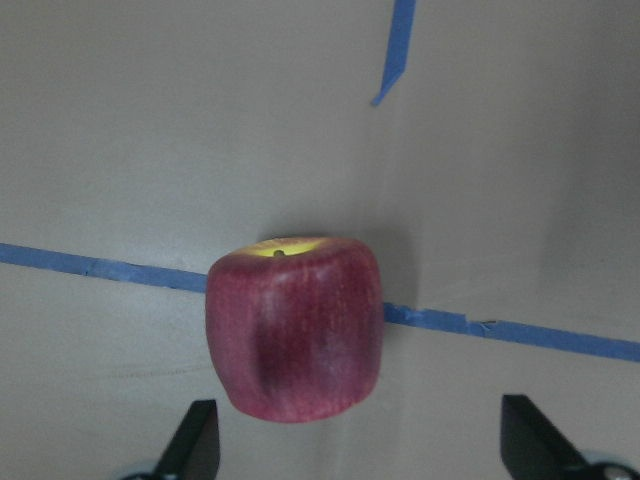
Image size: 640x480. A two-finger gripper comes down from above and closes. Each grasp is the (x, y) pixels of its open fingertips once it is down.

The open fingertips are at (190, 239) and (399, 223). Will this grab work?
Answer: No

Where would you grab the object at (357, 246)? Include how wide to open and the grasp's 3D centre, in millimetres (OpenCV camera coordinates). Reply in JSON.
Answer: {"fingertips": [[196, 325], [403, 318]], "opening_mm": 90, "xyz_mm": [-10, 36, 202]}

